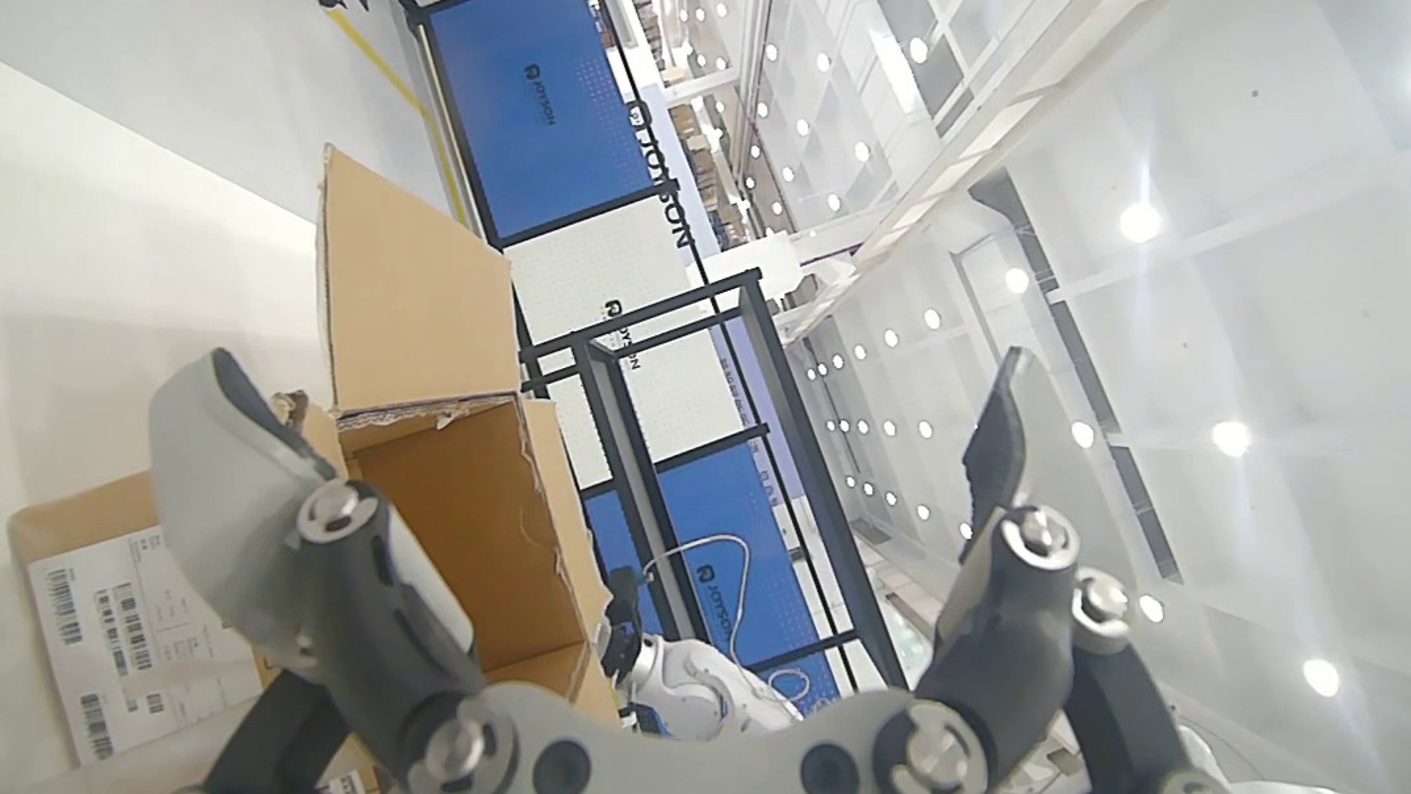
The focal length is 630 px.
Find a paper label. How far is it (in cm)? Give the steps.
Position in the image: (143, 663)
Edge pixels: (116, 537), (172, 731)
Span in the image = √((172 - 116)² + (731 - 537)²) = 202 px
Physical span ≈ 8.6 cm
Depth = focal length × physical span / span in the image = 630 × 8.6 / 202 = 26.8 cm
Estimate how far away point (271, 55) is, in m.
1.948
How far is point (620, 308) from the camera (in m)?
3.372
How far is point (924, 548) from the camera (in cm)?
594.4
